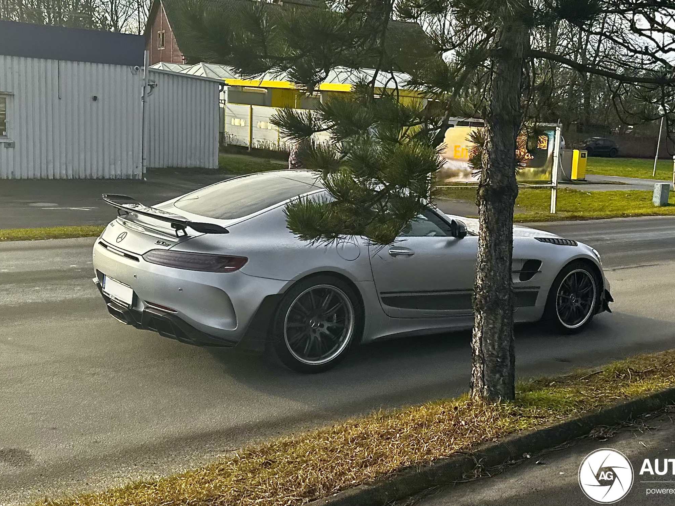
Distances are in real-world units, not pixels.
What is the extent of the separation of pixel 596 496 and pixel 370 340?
2.46m

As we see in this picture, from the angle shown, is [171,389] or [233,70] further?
[171,389]

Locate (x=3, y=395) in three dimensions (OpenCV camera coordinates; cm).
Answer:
(-215, 92, 540)

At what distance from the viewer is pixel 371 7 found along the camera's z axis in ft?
14.8

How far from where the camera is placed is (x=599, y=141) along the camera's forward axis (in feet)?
167

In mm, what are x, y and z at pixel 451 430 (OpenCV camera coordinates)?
(641, 996, 4658)

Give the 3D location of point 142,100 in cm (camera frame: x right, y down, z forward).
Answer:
(-568, -445, 2444)

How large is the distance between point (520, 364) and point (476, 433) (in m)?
2.16

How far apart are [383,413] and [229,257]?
4.94ft

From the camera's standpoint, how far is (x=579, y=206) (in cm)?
2242

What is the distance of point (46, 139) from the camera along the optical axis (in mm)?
23249

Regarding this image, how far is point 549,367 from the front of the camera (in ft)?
21.6

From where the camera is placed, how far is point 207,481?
13.1 ft

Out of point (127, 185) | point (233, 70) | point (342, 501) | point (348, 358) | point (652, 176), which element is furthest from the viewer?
point (652, 176)

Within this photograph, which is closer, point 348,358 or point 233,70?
point 233,70

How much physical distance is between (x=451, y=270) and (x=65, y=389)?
3051mm

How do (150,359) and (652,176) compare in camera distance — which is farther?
(652,176)

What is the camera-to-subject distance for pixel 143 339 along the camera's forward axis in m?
6.84

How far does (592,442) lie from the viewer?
16.2 ft

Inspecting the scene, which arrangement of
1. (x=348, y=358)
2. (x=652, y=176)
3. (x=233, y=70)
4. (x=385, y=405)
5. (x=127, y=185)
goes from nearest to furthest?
1. (x=233, y=70)
2. (x=385, y=405)
3. (x=348, y=358)
4. (x=127, y=185)
5. (x=652, y=176)

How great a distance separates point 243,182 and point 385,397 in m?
2.38

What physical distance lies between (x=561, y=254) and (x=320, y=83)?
3664 millimetres

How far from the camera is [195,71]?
31267 millimetres
